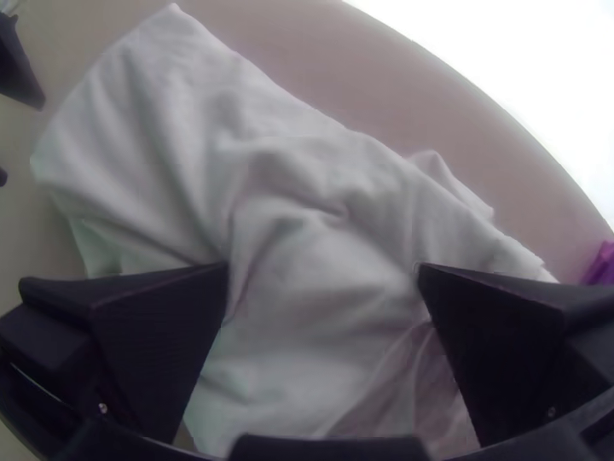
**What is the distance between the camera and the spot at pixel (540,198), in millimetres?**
183 mm

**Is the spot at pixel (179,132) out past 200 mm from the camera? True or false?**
false

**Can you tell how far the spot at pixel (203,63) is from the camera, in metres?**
0.110 m

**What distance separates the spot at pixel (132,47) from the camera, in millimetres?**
111 mm

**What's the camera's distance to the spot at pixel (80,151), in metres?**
0.102 m

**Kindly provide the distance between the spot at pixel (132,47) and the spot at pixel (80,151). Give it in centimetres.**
6.1 cm

